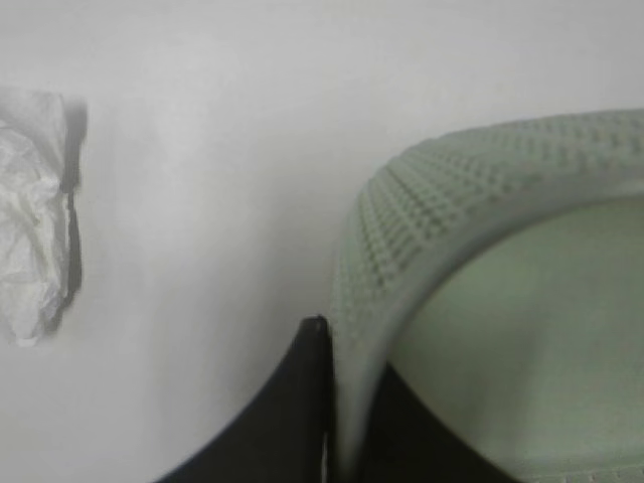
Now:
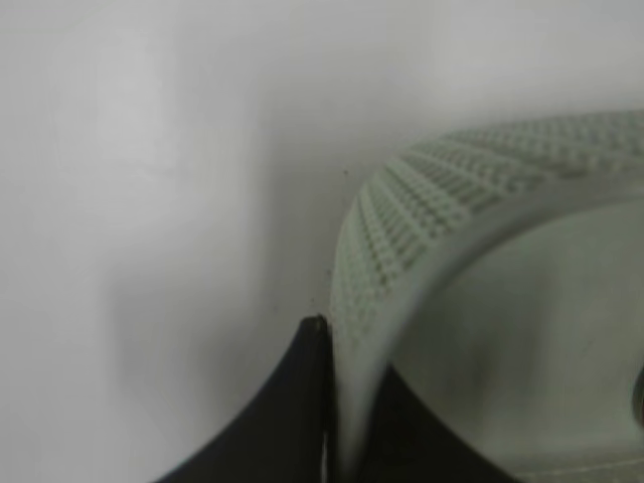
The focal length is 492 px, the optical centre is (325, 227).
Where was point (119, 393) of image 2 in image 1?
[330, 160]
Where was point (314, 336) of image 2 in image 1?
on the gripper
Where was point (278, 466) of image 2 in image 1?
on the gripper
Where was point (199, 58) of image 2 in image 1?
out of view
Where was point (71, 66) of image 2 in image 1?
out of view
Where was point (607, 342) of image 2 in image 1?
out of view
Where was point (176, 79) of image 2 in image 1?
out of view
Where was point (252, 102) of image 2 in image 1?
out of view
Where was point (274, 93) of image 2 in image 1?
out of view
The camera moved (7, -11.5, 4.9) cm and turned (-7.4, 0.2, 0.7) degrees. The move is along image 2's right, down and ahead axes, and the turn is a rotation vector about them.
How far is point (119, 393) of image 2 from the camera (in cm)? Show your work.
Match in image 1: (330, 160)
Lens distortion: small
Corrected for the turn = (330, 160) rotated by (7.4, -0.2, -0.7) degrees = (327, 94)
Parallax in y = 94 − 393 = -299 px
Pixels from centre = 94 − 227 = -133 px
Depth = (focal length × move down − pixels from centre × move ahead) / parallax = (492 × (-11.5) − (-133) × 4.9) / (-299) = (-5658 − (-651.7)) / (-299) = -5006.3 / (-299) = 16.7 cm
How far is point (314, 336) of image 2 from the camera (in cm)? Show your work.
Match in image 1: it moves with the camera, so can't triangulate
Estimated depth ≈ 10.6 cm
